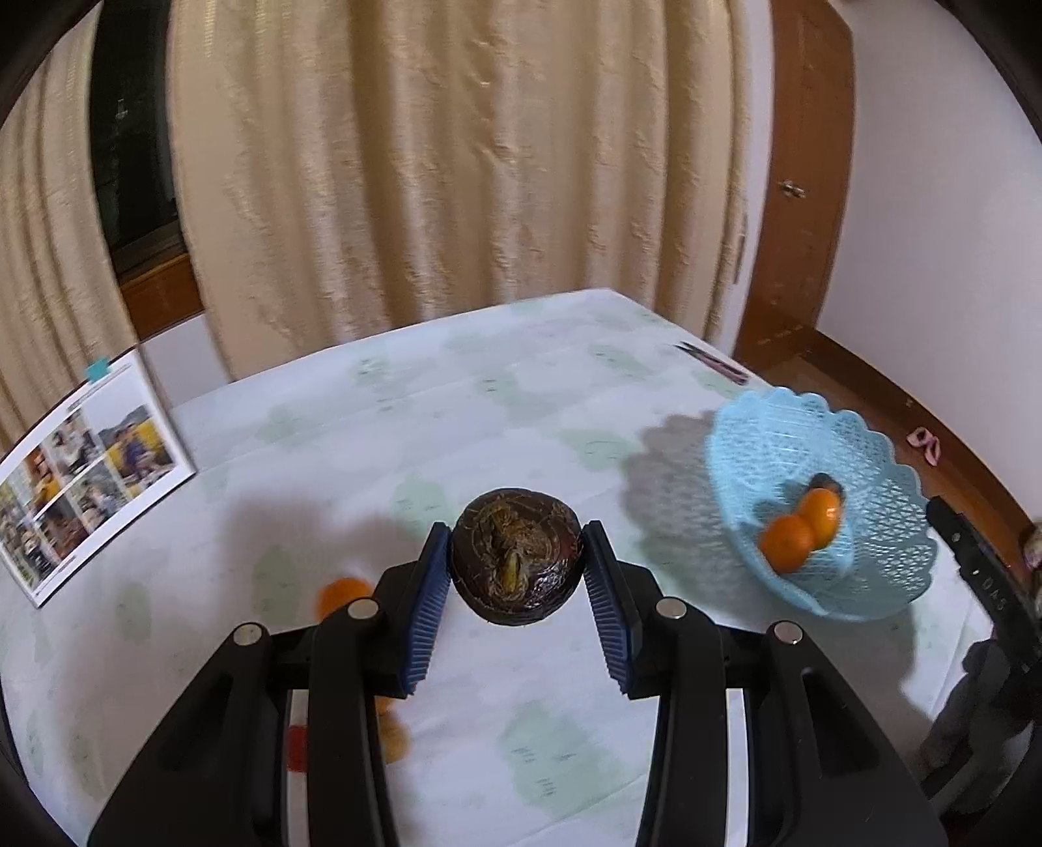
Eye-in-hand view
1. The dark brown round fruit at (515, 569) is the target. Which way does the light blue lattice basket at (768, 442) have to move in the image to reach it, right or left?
left
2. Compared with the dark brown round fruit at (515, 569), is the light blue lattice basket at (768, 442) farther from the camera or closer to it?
farther
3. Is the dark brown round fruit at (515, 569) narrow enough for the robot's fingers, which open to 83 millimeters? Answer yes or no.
yes
